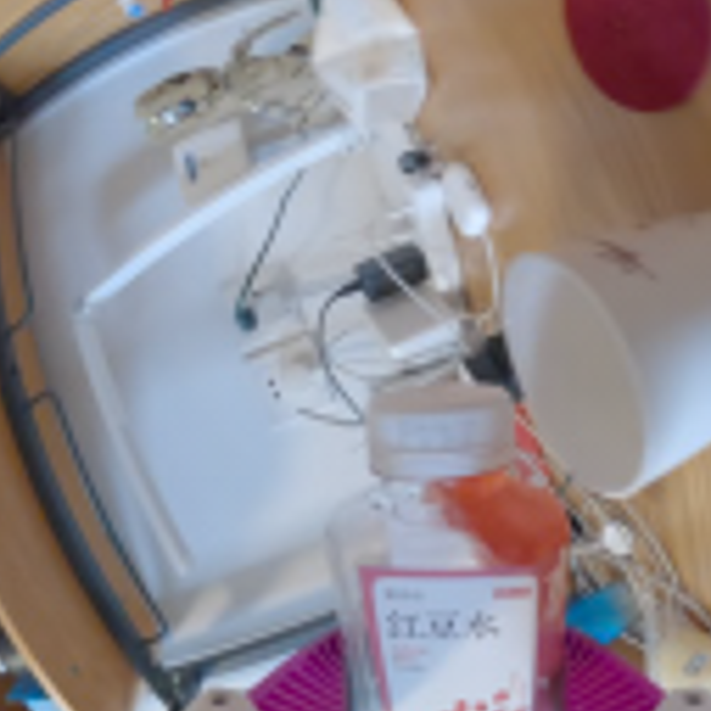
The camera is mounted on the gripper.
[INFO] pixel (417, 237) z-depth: 45.8 centimeters
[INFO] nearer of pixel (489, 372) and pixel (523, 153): pixel (523, 153)
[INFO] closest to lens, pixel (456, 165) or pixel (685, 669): pixel (685, 669)
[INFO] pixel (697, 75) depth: 11.9 centimeters
